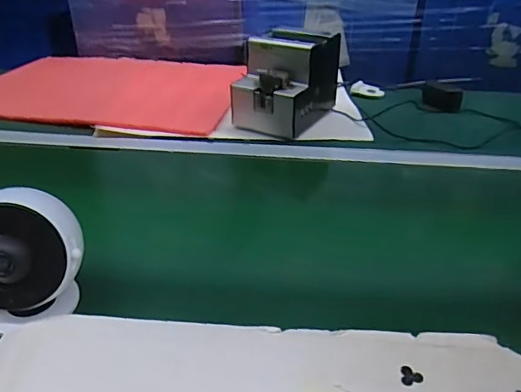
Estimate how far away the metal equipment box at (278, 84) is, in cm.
88.4
